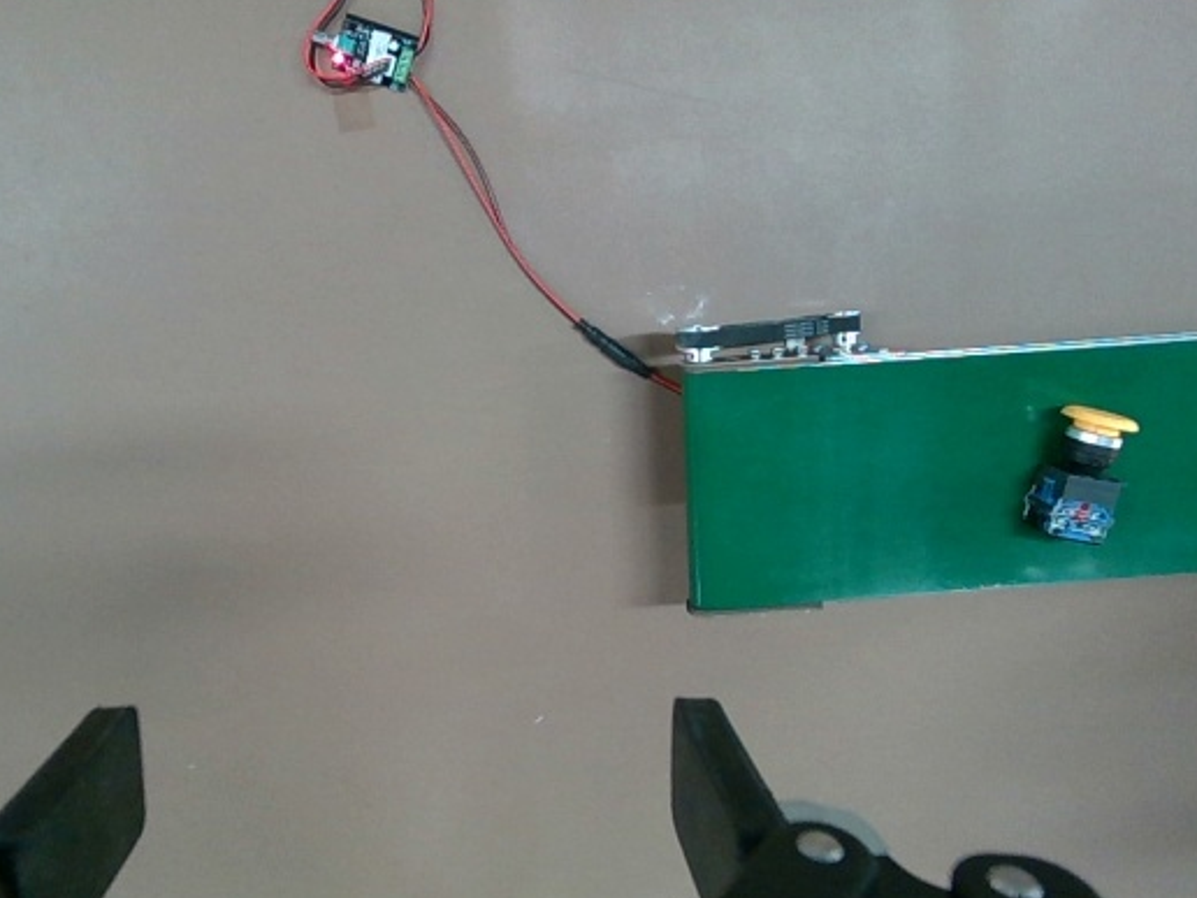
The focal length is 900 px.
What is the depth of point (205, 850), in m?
0.650
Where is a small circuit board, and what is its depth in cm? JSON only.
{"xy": [376, 49], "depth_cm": 56.4}
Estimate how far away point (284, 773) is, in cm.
64.2
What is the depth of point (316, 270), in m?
0.593
